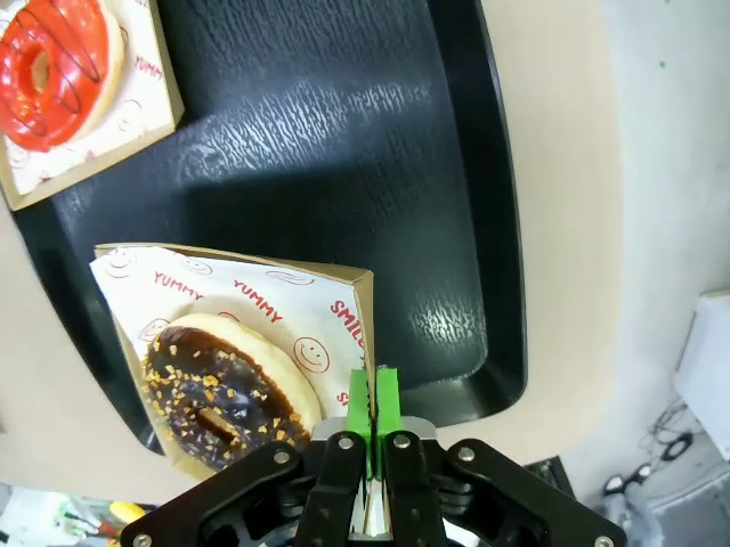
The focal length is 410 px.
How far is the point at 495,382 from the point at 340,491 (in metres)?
0.200

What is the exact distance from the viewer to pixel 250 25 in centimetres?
17.2

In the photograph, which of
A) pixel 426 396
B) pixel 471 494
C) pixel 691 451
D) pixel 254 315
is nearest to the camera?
pixel 471 494

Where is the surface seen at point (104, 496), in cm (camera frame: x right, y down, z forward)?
(-31.0, 25.3, 37.3)

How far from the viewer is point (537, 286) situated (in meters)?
0.244

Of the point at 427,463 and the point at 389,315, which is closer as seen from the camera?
the point at 427,463

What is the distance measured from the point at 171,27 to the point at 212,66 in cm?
3.4

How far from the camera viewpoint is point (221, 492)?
0.083 meters

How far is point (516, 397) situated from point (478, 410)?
1.09 inches

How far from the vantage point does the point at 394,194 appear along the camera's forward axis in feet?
0.700

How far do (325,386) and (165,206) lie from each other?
0.141 metres

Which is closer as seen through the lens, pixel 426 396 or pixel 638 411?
pixel 426 396

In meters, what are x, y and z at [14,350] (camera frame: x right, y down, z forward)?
(-0.320, 0.062, 0.274)

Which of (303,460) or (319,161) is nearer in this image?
(303,460)

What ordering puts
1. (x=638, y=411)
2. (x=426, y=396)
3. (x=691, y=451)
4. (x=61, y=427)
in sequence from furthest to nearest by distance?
(x=691, y=451) > (x=638, y=411) > (x=61, y=427) > (x=426, y=396)

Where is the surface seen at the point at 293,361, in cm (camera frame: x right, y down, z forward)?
(-2.8, 3.1, 15.6)

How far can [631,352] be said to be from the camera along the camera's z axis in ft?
4.495

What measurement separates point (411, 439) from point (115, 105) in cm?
20.7

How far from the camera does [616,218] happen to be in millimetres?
223

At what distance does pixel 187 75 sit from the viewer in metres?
0.182

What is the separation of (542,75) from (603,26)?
5.3 cm

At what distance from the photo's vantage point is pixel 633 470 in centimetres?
178.2

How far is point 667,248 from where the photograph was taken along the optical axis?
3.805 feet
